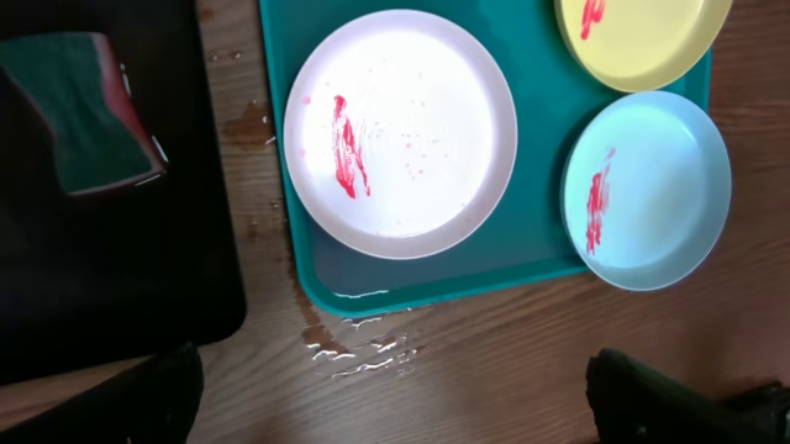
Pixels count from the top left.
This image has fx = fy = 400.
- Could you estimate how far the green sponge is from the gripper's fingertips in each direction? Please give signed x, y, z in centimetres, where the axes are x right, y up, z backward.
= [-18.7, 9.4, -14.4]
